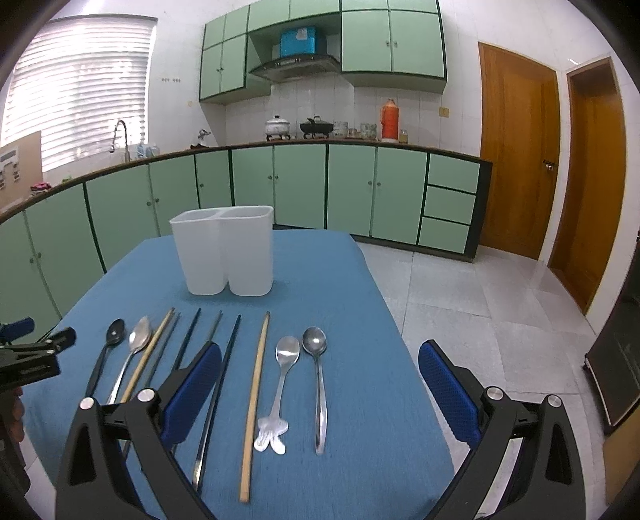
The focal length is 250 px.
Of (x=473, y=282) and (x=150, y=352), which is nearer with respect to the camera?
(x=150, y=352)

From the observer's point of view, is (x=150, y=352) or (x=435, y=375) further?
(x=150, y=352)

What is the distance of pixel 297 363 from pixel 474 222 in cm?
171.7

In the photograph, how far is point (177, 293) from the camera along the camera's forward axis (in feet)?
1.162

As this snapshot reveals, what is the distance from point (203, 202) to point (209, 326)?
1.843 meters

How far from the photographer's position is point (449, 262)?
1632 mm

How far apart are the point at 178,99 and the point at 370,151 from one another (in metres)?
1.933

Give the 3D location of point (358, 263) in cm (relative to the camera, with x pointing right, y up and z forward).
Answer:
(7.3, 1.7, 45.8)

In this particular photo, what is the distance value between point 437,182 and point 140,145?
238.9cm

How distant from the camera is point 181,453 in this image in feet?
0.470

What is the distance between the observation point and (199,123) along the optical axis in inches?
79.27

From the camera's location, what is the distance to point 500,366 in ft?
2.574

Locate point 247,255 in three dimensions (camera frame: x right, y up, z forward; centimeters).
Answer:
(-9.9, 2.3, 32.5)

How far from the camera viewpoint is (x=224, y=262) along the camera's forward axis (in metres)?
0.341

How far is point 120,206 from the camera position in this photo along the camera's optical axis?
1.108m

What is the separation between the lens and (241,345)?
269 mm

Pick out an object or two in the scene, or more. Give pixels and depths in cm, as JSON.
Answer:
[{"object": "white two-compartment holder", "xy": [226, 250], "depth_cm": 32.4}, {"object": "blue table", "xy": [340, 280], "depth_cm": 40.2}]

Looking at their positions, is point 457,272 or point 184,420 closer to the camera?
point 184,420
